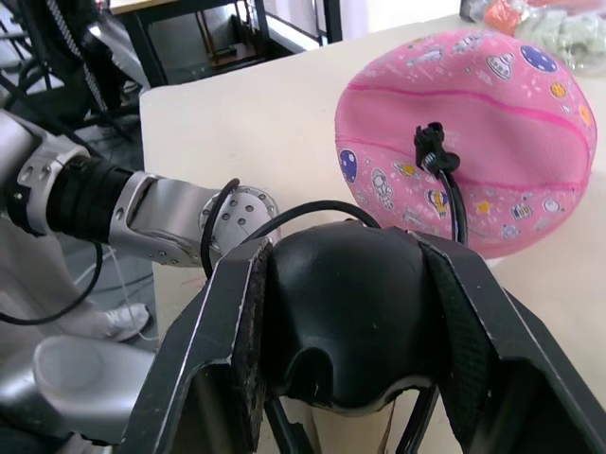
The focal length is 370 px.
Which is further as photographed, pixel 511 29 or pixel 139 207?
pixel 511 29

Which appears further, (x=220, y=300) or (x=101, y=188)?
(x=101, y=188)

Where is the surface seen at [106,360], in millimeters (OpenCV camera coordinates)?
(-211, 145, 399)

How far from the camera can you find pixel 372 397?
62 millimetres

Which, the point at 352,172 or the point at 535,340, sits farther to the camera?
the point at 352,172

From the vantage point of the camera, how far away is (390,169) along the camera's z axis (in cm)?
26.6

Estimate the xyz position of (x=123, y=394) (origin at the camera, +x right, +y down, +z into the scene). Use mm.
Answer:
(-189, 178, 391)

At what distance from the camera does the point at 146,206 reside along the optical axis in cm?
27.2

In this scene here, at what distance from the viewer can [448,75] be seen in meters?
0.25

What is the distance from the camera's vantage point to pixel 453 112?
0.834 feet

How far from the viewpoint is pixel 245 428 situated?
6.3 cm

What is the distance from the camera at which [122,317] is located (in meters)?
1.13

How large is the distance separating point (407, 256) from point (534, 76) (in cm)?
20.3

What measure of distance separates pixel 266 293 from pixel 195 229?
0.683 feet

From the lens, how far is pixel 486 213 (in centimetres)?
23.4

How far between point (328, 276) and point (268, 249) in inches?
0.90

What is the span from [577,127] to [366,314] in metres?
0.21

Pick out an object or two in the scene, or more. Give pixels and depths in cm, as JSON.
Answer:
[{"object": "small black fitting", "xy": [433, 149], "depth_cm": 23.1}]
